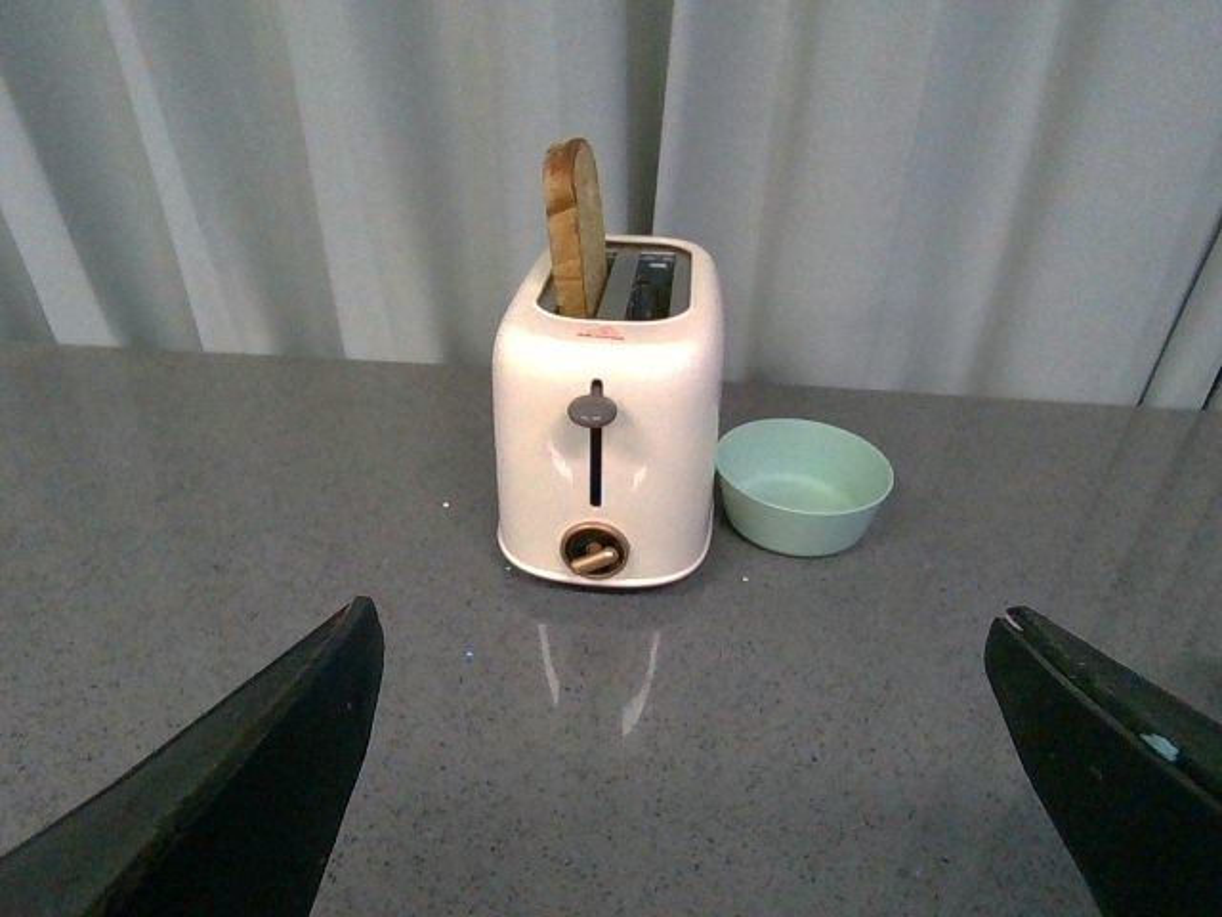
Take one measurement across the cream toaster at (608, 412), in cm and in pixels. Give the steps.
Physical size ≈ 12.0 cm
Endpoints: (495, 412), (716, 412)
Size in pixels = 716 - 495 = 221 px
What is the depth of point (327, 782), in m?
0.085
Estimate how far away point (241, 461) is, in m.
0.597
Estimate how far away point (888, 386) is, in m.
0.740
